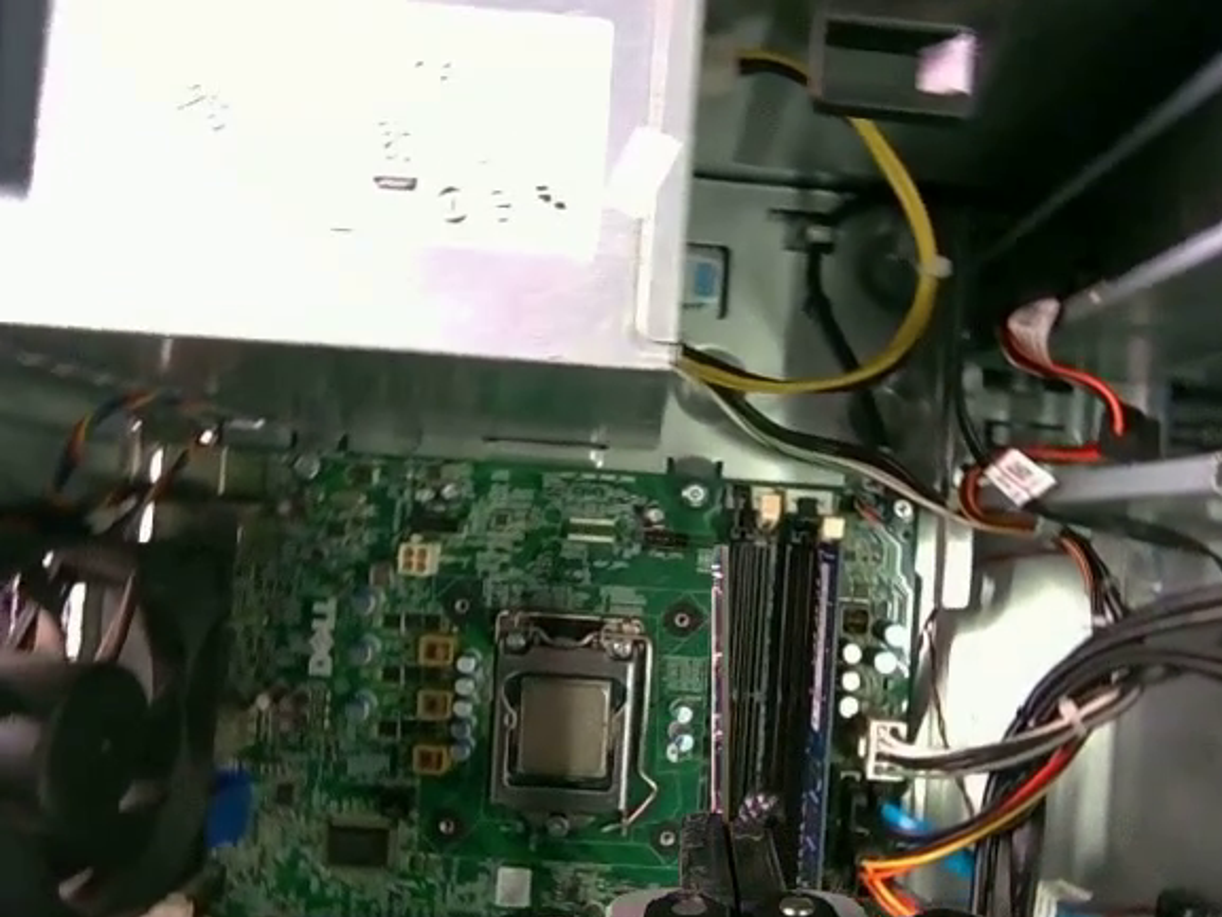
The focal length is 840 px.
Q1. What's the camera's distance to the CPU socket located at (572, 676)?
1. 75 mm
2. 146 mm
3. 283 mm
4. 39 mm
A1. 3. 283 mm

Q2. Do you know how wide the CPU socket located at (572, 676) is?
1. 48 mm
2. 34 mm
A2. 1. 48 mm

